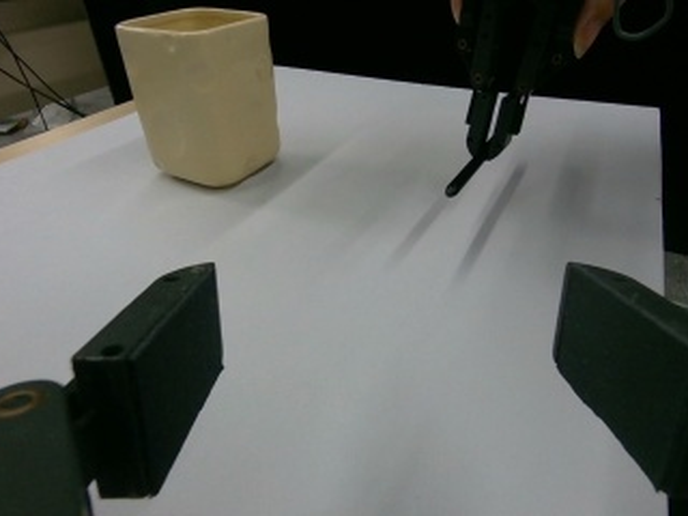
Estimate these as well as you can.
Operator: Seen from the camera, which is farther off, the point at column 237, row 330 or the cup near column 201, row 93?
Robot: cup near column 201, row 93
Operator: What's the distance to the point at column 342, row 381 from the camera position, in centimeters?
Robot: 20.9
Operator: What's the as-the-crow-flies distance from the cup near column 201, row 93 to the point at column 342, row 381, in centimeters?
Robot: 21.2
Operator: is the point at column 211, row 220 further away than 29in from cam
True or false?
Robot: false
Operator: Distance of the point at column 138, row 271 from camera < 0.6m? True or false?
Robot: true
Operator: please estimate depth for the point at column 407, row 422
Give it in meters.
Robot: 0.192
